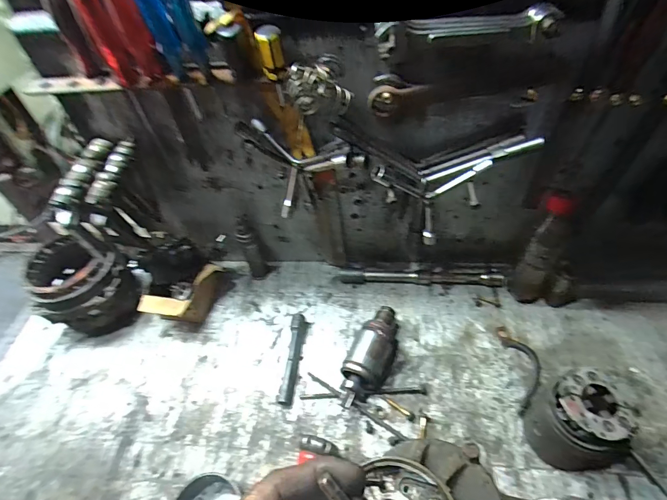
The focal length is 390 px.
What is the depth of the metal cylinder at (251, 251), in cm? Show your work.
Edges: (237, 217), (263, 278)
Actual size parallel to the image plane ≈ 10.4 cm
Size in the image = sqrt((263 - 237)^2 + (278 - 217)^2) = 66 px
Distance = focal length * actual size / size in the image = 390 * 10.4 / 66 = 61.5 cm
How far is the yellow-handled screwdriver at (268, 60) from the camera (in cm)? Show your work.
Edges: (270, 24), (280, 105)
Actual size parallel to the image plane ≈ 7.9 cm
Size in the image = sqrt((280 - 270)^2 + (105 - 24)^2) = 82 px
Distance = focal length * actual size / size in the image = 390 * 7.9 / 82 = 37.6 cm
